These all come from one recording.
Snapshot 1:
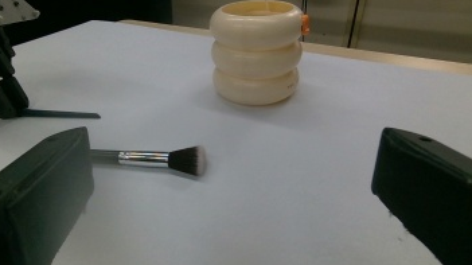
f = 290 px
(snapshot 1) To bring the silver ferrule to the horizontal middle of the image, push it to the right.
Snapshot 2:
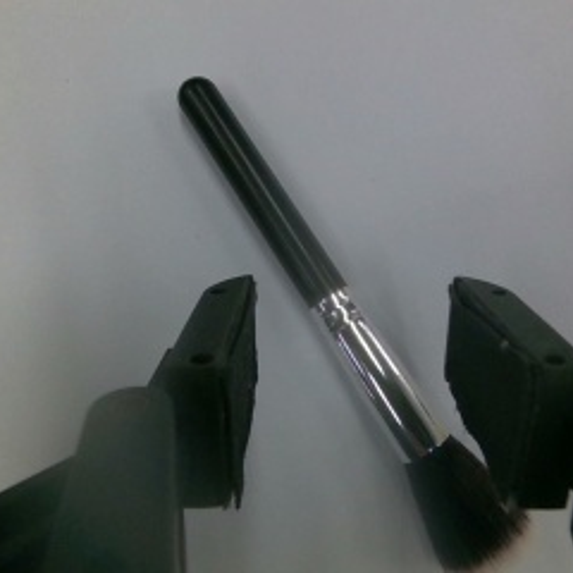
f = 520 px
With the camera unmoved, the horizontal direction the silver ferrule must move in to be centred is left.
